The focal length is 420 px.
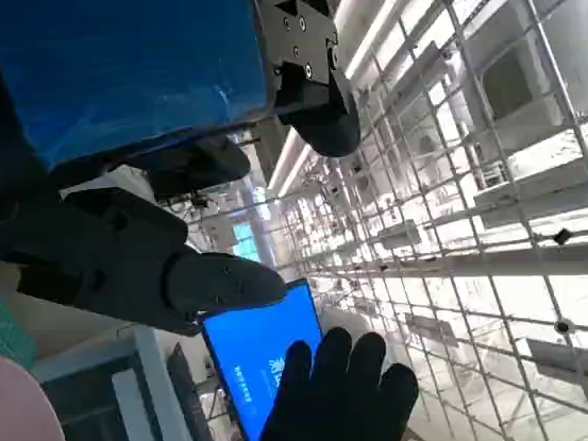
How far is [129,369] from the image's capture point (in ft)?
3.513

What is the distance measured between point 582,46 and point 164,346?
2569 mm

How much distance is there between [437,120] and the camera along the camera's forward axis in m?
3.718

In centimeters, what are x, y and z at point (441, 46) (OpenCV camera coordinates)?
(116.8, -137.9, 336.1)

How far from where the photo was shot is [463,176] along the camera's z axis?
11.806 feet

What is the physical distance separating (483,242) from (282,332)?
2935mm

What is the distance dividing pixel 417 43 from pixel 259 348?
3.308 metres

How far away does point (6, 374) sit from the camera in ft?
1.018

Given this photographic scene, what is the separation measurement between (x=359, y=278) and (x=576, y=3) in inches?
159.92

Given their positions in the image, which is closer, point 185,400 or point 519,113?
point 185,400

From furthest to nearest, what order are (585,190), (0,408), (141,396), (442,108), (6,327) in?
(442,108)
(585,190)
(141,396)
(6,327)
(0,408)

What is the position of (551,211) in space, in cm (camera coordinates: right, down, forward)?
(172.3, -5.6, 284.8)

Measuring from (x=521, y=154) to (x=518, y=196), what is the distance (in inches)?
12.42

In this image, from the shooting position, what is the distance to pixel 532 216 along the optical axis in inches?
119.32

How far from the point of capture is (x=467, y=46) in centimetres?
307.4

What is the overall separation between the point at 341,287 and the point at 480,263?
7.706ft

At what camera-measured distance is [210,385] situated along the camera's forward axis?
4.008 feet

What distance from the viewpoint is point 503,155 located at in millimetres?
3085

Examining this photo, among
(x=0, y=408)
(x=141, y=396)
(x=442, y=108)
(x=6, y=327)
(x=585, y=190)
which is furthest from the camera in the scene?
(x=442, y=108)

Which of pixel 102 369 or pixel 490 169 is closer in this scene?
pixel 102 369

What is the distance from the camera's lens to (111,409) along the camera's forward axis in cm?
109.5

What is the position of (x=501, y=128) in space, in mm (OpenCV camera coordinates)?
(1468, -655, 3016)

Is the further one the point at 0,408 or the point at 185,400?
the point at 185,400
